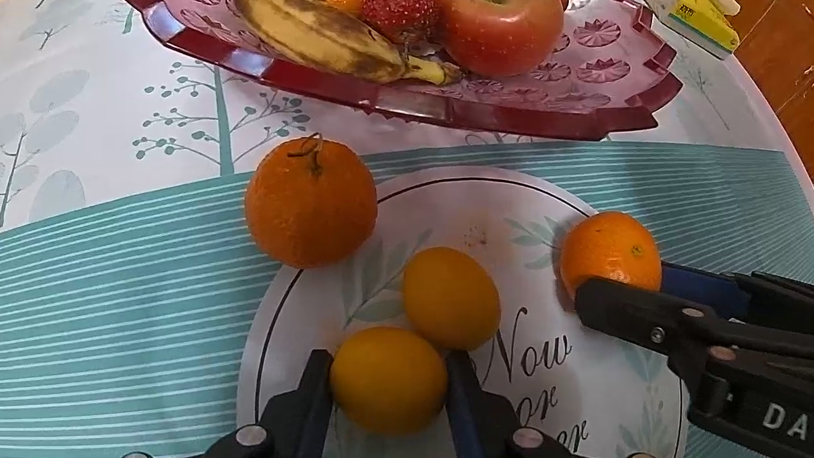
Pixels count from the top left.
[request] How wide does the hand have to open to take the big orange?
[reply] roughly 4.4 cm
[request] Not the pixel distance, the real one: how far is the apple @ (500, 16) from the banana @ (307, 18)?
[reply] The distance is about 8.4 cm.
[request] How do the small yellow-orange citrus and the banana compare, which is closer to the camera?
[reply] The nearer one is the small yellow-orange citrus.
[request] Who's closer to the camera, the big orange or the apple?
[reply] the big orange
